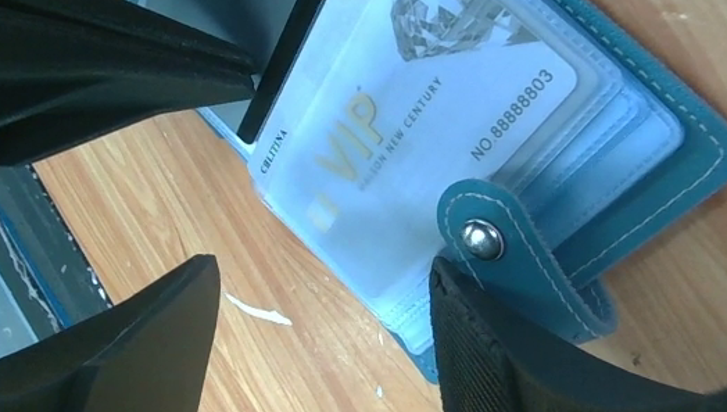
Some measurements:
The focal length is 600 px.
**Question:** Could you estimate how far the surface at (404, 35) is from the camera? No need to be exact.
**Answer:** Somewhere near 13cm.

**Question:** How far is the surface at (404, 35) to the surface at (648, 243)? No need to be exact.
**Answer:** The distance is about 7cm.

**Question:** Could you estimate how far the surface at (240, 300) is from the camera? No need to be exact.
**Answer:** 22cm or so.

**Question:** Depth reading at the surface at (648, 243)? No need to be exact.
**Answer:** It's about 12cm away.

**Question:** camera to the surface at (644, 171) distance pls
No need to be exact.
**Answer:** I'd say 11cm.

